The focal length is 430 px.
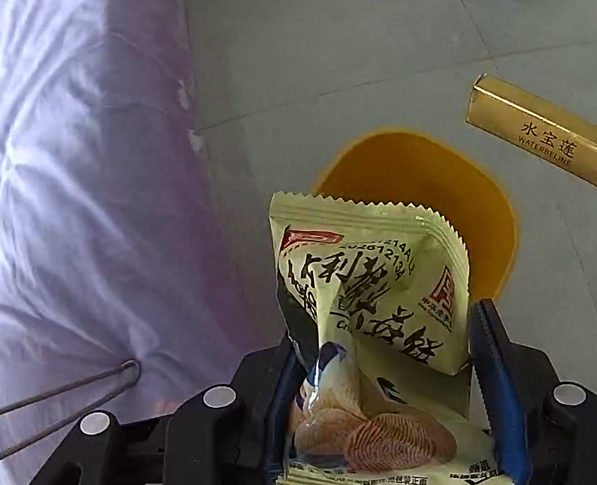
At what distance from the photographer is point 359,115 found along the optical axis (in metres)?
0.83

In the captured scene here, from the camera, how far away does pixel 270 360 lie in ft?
0.31

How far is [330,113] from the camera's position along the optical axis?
832mm

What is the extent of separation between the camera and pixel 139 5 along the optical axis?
1.257 ft

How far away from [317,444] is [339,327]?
0.077 feet

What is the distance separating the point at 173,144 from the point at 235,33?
0.62 meters

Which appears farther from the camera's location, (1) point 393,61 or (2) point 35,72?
(1) point 393,61

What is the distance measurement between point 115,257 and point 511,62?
0.90m

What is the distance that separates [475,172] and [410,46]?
56.3 centimetres

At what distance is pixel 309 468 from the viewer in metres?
0.08

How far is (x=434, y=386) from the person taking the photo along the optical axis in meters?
0.09

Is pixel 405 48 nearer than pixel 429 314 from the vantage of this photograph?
No

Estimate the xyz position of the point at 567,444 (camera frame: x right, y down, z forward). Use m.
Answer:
(0.045, 0.038, 0.060)

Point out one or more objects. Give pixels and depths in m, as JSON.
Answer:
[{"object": "gold box", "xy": [560, 151], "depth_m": 0.122}, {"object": "pale green chip bag", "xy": [370, 327], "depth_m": 0.095}, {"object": "bin", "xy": [497, 222], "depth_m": 0.431}]

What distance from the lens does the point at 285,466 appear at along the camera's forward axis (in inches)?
3.11

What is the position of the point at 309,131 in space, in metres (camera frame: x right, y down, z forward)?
(0.018, -0.214, 0.828)

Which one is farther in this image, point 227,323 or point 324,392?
point 227,323

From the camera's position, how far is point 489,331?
0.10 metres
